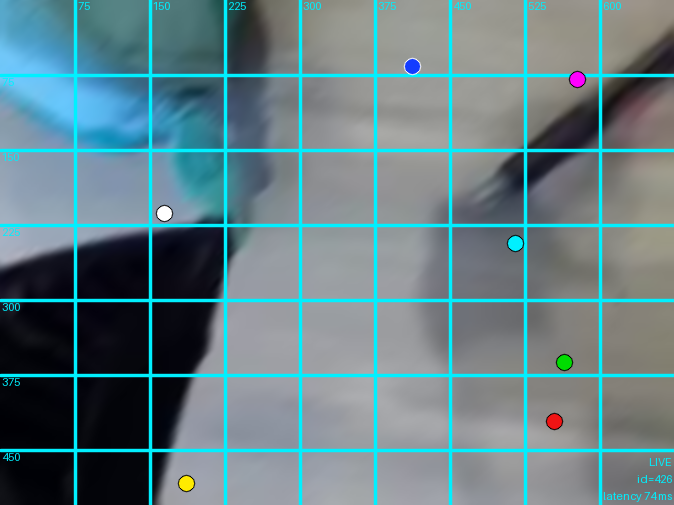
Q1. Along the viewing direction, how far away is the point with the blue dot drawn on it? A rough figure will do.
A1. Its depth is about 39 cm.

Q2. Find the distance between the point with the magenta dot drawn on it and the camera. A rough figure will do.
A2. The depth is 37 cm.

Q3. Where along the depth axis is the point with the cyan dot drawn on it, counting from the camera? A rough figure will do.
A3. Roughly 38 cm.

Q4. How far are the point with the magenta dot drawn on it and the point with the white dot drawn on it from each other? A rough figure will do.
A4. 14 cm or so.

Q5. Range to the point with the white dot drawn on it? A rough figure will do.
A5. It's roughly 41 cm from the lens.

